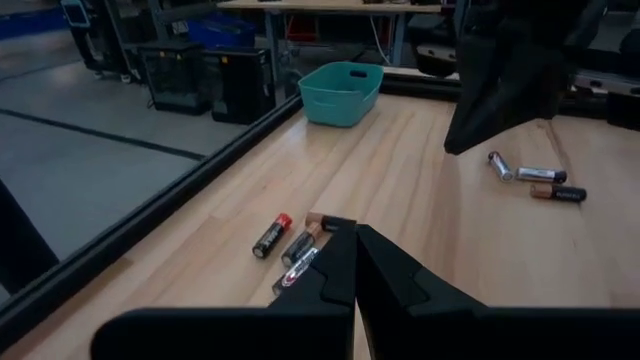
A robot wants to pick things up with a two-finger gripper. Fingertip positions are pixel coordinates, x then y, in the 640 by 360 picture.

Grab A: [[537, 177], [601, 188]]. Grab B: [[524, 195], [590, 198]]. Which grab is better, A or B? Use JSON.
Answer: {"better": "B", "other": "misses"}

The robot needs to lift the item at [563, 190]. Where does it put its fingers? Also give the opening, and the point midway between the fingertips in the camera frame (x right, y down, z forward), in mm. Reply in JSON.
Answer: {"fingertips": [[524, 189], [590, 201]], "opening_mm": 61, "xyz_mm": [249, 13, 341]}

